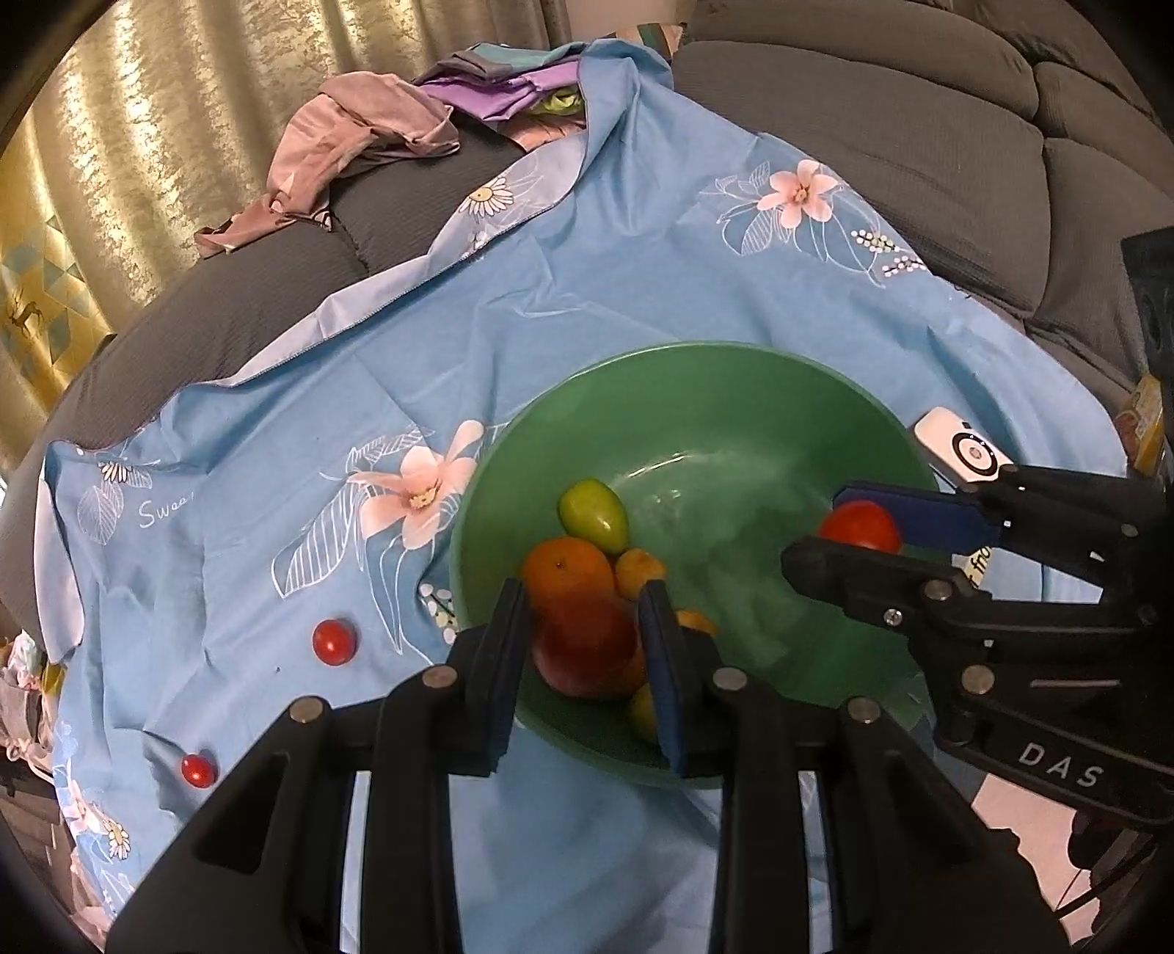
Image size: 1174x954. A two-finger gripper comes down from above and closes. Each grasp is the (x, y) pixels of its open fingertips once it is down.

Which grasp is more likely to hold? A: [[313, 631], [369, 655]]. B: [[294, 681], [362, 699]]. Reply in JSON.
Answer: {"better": "A", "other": "misses"}

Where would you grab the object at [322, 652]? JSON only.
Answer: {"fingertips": [[322, 680], [353, 611]]}

